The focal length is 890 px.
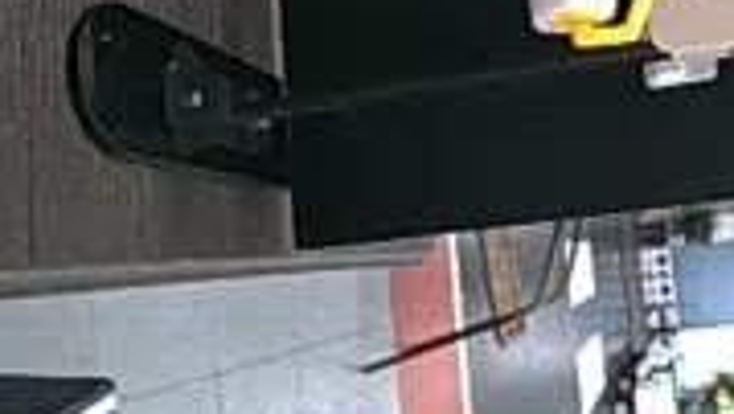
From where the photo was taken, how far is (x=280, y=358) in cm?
240.9

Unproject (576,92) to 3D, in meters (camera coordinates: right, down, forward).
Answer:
(0.137, -0.075, 0.569)

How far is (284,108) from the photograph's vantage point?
585 millimetres

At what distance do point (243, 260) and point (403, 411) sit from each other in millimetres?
2708

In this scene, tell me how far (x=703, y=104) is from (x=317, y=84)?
0.895ft

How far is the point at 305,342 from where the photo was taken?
8.381 feet

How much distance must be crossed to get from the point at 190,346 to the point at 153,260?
1.57 m

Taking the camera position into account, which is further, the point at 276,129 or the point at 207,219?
the point at 276,129

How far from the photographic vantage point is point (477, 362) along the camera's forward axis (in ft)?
11.79

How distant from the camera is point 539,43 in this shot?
585 mm

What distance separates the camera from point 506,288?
382.7 centimetres

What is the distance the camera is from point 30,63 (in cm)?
42.4

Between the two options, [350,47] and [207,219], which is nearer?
[207,219]

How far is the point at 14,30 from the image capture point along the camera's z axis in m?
0.41

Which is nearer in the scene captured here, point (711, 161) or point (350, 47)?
point (711, 161)

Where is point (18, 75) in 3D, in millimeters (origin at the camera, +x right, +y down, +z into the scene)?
(-150, -59, 416)

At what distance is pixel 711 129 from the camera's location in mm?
535

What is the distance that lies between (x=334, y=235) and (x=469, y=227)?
0.10 metres

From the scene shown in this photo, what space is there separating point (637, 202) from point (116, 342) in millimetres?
1408

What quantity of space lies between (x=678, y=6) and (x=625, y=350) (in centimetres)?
486.9

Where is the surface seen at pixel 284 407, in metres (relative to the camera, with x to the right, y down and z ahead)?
(-0.196, 0.507, 2.419)
